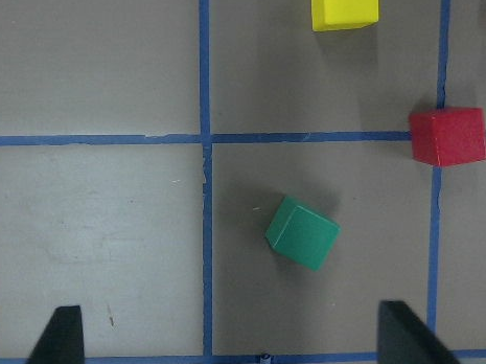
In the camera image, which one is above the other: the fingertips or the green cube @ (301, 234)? The green cube @ (301, 234).
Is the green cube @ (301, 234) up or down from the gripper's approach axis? down
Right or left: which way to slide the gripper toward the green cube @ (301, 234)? right
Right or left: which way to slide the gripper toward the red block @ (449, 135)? right
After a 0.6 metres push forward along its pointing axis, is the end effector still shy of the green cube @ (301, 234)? No.
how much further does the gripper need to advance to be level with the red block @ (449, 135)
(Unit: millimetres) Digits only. 297
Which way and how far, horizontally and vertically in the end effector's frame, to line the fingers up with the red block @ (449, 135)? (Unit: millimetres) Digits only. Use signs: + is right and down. 228, -29
